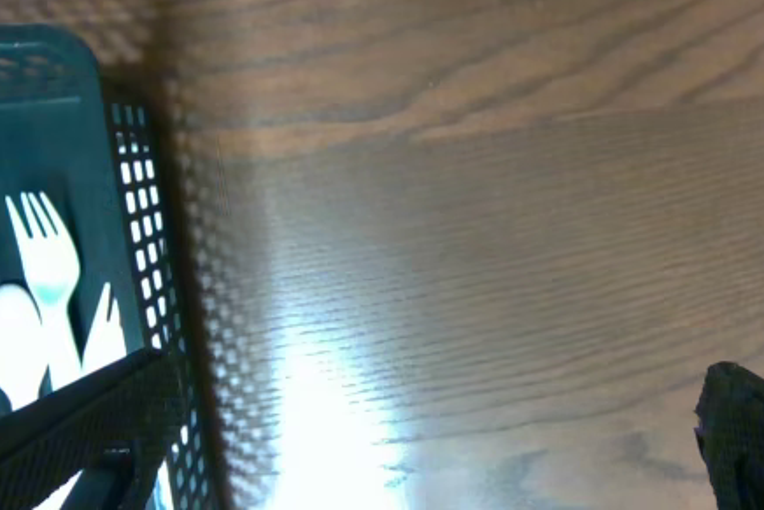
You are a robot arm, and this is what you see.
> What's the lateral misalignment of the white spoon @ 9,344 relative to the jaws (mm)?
206 millimetres left
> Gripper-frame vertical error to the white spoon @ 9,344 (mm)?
108 millimetres down
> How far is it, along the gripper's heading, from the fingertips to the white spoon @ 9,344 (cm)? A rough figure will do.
about 14 centimetres
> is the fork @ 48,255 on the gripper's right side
no
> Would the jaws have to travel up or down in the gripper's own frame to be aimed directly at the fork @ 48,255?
down
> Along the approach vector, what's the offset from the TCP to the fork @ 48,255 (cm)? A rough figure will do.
about 16 centimetres
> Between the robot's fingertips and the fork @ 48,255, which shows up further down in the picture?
the robot's fingertips
